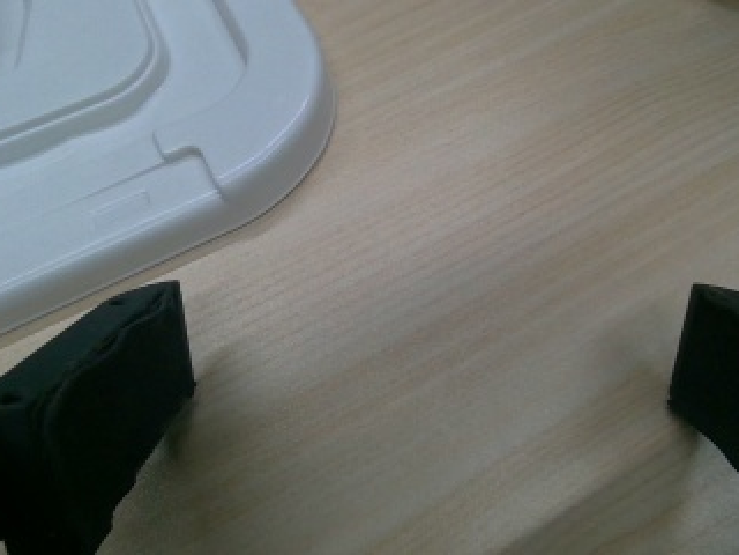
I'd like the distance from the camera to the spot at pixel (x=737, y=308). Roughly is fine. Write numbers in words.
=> seventy-three millimetres
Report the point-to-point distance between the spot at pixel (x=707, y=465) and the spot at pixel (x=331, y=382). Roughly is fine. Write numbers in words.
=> seventy-eight millimetres
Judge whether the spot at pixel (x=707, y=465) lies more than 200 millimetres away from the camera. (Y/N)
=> N
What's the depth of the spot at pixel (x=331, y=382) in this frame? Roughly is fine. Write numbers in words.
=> one hundred six millimetres
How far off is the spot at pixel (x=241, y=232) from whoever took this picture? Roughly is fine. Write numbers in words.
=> one hundred twenty-one millimetres
